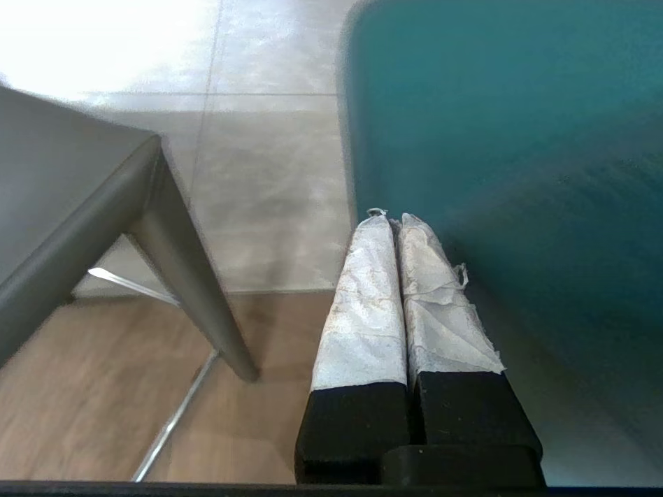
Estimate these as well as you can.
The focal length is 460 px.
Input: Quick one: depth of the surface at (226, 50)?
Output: Somewhere near 125.4cm.
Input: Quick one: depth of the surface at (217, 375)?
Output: Somewhere near 79.8cm.
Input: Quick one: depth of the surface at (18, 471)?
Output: Somewhere near 70.7cm.
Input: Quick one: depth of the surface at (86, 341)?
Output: Somewhere near 81.9cm.
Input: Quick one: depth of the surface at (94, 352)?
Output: Somewhere near 80.9cm.
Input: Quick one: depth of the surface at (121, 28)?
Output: Somewhere near 130.6cm.
